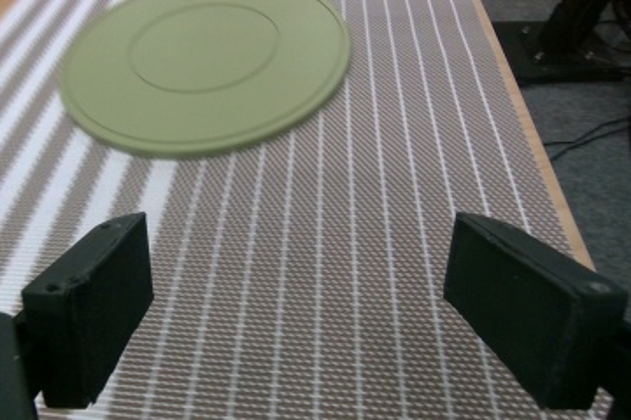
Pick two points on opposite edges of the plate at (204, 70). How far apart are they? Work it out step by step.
True size: about 15.0 cm
Edge pixels: (60, 78), (342, 78)
Size in pixels = 342 - 60 = 282 px
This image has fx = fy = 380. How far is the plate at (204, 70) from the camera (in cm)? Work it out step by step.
Distance = focal length * true size / size in pixels = 380 * 15.0 / 282 = 20.2 cm
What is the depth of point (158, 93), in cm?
19.2
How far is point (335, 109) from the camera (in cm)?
18.3
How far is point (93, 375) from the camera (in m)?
0.068
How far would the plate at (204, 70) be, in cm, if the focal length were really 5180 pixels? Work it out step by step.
Distance = focal length * true size / size in pixels = 5180 * 15.0 / 282 = 275.5 cm
